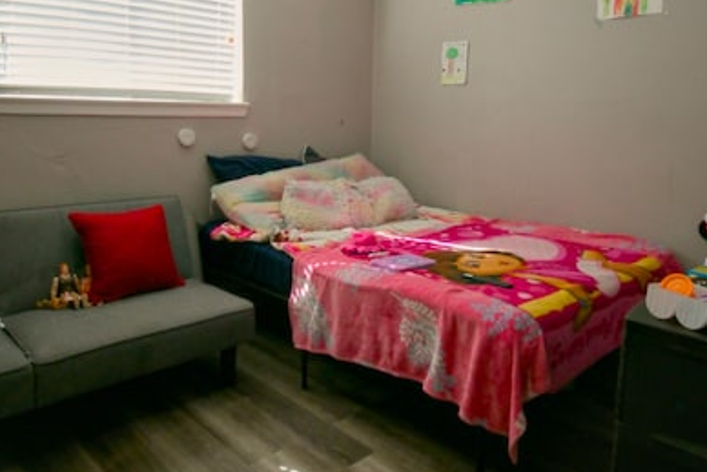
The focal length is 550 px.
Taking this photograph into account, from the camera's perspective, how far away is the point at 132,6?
2.68 m

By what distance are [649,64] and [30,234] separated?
2.95 m

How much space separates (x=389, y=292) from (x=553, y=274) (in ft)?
2.15

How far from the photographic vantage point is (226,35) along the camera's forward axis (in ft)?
10.1

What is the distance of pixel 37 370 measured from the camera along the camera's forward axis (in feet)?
6.10

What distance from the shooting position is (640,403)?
1.21 meters

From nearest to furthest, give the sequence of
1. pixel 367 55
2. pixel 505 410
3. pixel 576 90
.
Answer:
1. pixel 505 410
2. pixel 576 90
3. pixel 367 55

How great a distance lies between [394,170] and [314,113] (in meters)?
0.71

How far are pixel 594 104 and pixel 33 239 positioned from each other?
276cm

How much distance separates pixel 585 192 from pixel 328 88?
1714mm

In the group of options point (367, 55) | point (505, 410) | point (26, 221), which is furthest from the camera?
point (367, 55)

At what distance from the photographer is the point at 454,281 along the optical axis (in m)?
2.08

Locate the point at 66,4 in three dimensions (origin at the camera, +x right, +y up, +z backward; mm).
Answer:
(-1341, 1083, -2463)

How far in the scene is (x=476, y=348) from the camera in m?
1.80

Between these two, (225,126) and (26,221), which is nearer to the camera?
(26,221)

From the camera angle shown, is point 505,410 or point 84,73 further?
point 84,73

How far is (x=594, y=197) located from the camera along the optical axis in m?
2.93

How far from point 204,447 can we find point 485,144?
226cm

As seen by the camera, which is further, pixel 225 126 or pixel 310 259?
pixel 225 126

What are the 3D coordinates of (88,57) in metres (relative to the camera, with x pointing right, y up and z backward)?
(-1.29, 0.87, -2.58)

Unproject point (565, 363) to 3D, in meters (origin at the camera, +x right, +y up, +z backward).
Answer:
(0.71, -0.42, -1.92)

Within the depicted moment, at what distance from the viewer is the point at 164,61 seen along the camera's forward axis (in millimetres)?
2850

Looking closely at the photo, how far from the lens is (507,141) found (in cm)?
323
